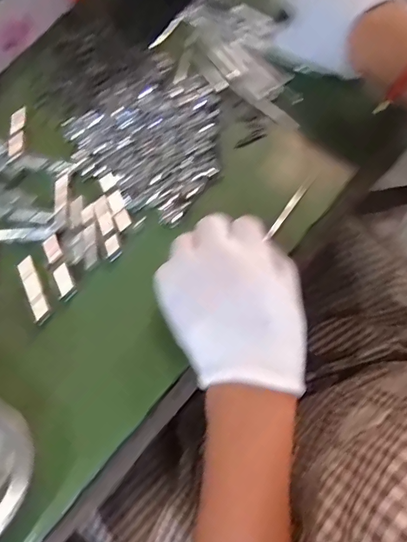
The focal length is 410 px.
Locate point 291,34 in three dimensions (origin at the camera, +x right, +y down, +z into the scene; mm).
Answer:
(77, -206, 361)

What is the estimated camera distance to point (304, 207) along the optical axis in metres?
0.352

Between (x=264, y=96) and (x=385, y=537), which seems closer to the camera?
(x=385, y=537)

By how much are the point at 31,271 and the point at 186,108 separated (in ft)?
0.627

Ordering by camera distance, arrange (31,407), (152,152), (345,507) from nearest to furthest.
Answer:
(345,507), (31,407), (152,152)

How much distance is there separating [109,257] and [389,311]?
0.993 ft

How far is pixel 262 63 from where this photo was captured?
0.374 m

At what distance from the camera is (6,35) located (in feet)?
1.189

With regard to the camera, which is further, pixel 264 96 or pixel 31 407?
pixel 264 96

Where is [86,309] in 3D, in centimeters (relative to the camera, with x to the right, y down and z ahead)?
(-9.6, 3.1, 34.1)

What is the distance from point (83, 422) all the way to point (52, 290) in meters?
0.107

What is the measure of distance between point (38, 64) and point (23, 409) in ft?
1.009

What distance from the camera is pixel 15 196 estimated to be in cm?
34.5

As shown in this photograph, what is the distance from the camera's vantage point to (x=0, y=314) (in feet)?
1.075

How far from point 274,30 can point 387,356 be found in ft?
1.092

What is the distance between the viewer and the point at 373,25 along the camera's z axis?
0.302 meters

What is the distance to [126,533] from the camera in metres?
0.394

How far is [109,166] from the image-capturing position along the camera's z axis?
1.152 ft

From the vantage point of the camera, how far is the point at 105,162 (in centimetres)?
35.7

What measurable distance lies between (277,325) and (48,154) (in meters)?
0.244

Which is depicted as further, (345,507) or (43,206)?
(43,206)

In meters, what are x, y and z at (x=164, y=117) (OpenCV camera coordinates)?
(-0.035, -0.136, 0.368)

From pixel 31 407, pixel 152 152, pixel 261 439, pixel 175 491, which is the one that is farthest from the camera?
pixel 175 491
